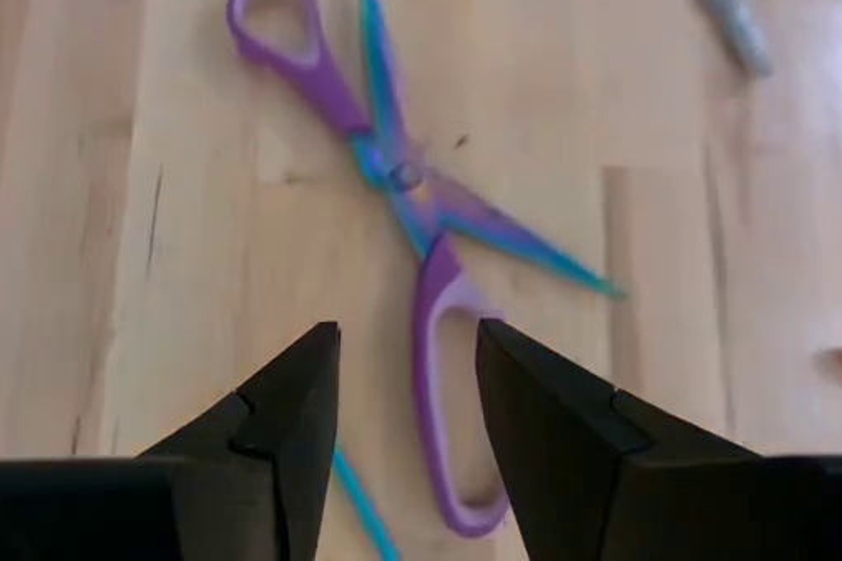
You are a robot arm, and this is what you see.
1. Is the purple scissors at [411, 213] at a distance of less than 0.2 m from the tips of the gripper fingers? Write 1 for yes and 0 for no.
1
